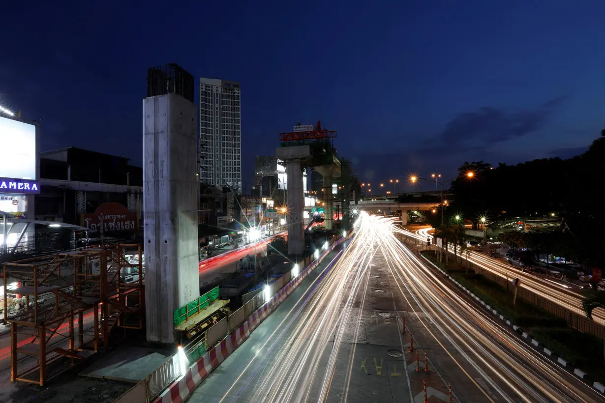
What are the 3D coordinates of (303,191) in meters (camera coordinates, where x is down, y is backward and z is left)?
(-1.37, -40.78, -0.10)

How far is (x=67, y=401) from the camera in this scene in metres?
9.57

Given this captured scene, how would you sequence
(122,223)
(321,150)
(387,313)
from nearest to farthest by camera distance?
(387,313), (122,223), (321,150)

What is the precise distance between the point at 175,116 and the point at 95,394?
11.0 metres

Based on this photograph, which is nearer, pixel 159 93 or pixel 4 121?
pixel 159 93

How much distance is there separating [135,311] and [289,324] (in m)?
7.53

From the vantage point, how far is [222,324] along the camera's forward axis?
13.3 m

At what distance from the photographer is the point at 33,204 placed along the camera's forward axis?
25.7m

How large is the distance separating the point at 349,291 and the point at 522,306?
10.5 m

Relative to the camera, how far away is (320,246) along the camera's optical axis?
48312 millimetres

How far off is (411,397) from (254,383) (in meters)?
5.04

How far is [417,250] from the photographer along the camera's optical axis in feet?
143

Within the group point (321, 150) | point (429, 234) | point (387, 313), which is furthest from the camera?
point (429, 234)

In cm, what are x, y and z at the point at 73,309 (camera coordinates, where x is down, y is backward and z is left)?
(418, -1164, 886)

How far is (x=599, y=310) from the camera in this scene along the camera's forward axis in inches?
728

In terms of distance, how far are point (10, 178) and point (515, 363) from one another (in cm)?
3371

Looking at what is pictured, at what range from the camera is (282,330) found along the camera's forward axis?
1479cm

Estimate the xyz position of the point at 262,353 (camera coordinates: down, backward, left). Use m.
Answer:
(6.20, -12.26, 1.61)

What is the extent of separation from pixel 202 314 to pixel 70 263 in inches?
603

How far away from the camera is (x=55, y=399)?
31.7 ft

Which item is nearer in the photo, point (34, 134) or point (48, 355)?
point (48, 355)

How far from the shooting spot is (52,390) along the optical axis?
10148 mm

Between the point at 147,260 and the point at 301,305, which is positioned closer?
the point at 147,260
